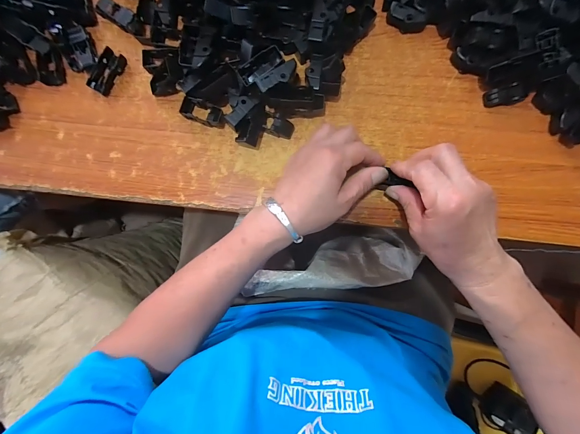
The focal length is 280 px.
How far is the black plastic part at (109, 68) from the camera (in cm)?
34.4
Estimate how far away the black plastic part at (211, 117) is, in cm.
33.8
